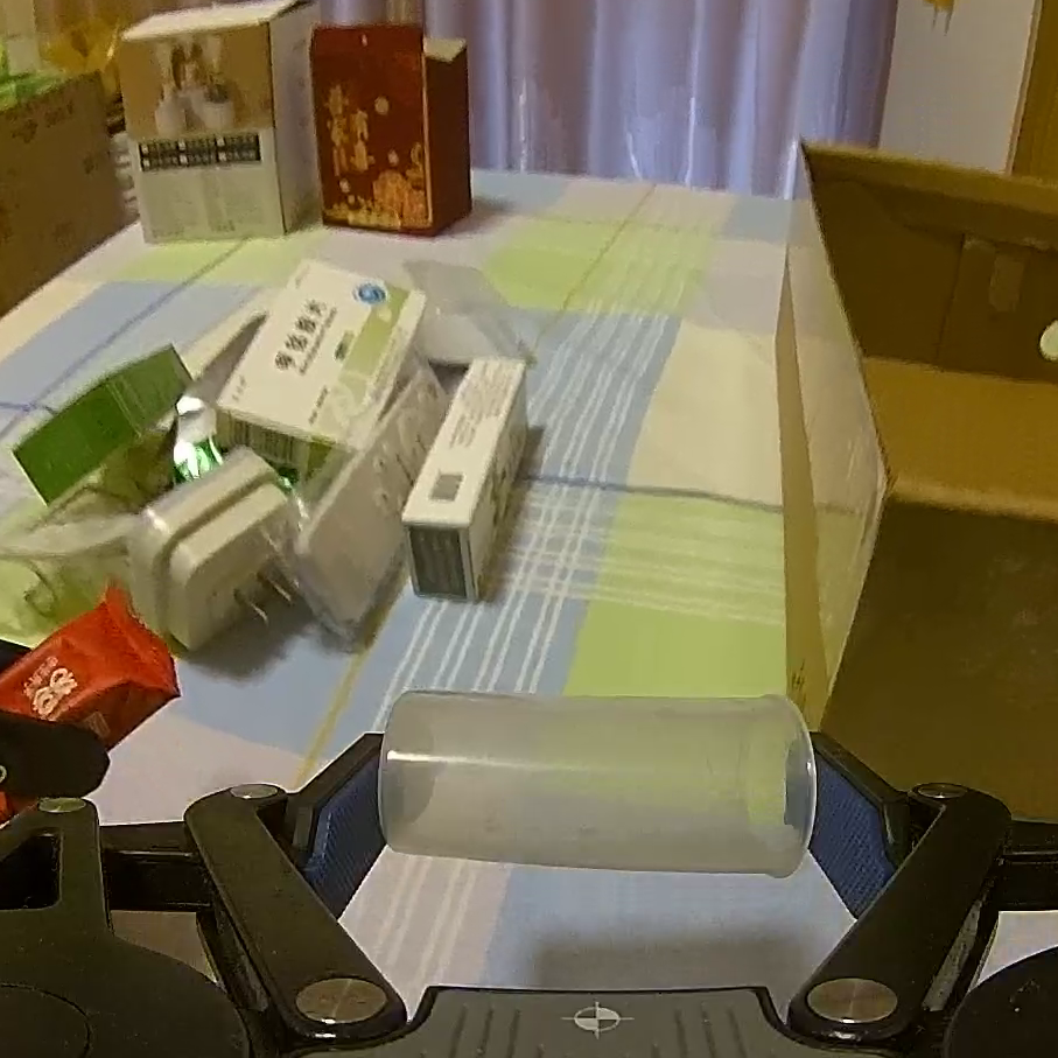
Could you tell me how long the translucent plastic cup at (600,783) is in the real world? No need to be exact.
Best guess, 0.06 metres.
Before I pick it up, is the translucent plastic cup at (600,783) wider than 0.011 metres?
Yep.
What's the length of the vector from the white box at (452,515) to the cardboard box at (218,83)? No need to be exact.
That's roughly 0.47 metres.
The white box at (452,515) and the cardboard box at (218,83): which one is nearer to the camera?
The white box is closer.
